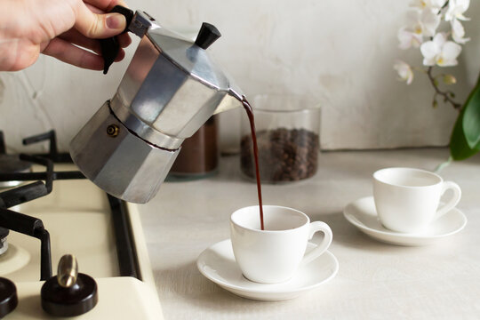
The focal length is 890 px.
Query: How long is it, the geyser coffee maker, in centimeters?
Result: 15.9cm
Query: Determine the distance from the geyser coffee maker at column 152, row 109 to the white espresso cup at column 274, row 242. Use centimeters.
Result: 15.0cm
Query: I'd like to know the width of the glass jar at column 282, row 139. Use centimeters.
Result: 9.5cm
Query: What length does the white saucer at column 248, row 289 have, in centimeters?
Result: 11.5cm
Query: Determine the physical width of the black pot handle at column 113, row 41. Use centimeters.
Result: 1.8cm
Query: Estimate the distance between the camera and the white espresso cup at column 274, row 242. Use centimeters.
Result: 74.7cm
Query: I need the width of the white espresso cup at column 274, row 242. Use centimeters.
Result: 8.4cm
